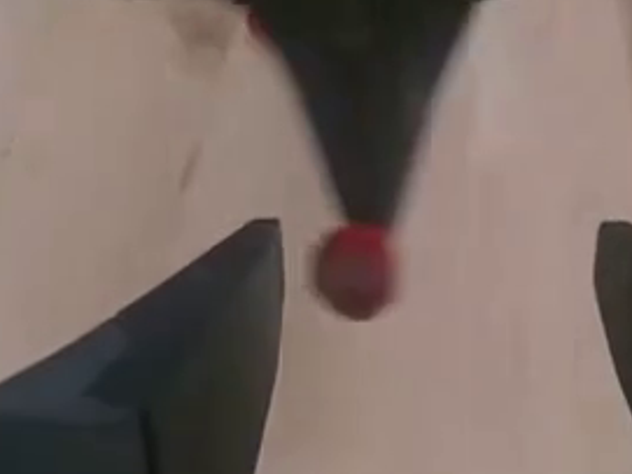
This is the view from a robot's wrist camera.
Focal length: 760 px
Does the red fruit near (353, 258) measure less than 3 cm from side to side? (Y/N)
Y

